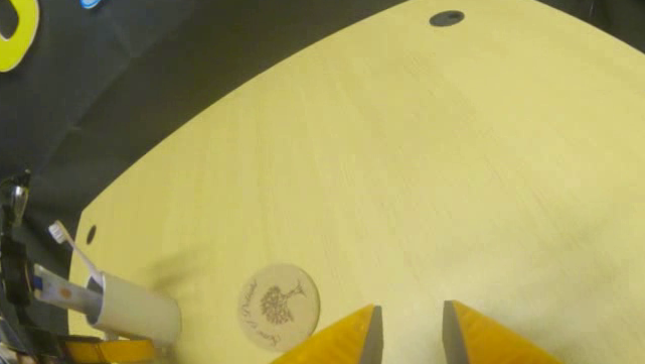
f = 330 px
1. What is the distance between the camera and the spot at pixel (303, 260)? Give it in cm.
Close to 28.1 centimetres.
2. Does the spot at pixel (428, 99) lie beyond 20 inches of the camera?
No
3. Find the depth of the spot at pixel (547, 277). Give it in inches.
Somewhere near 6.5 inches.
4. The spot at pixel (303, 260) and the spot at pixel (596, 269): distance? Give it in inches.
I get 9.0 inches.
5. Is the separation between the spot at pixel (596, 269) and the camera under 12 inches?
Yes
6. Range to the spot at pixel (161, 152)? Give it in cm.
Close to 63.8 centimetres.
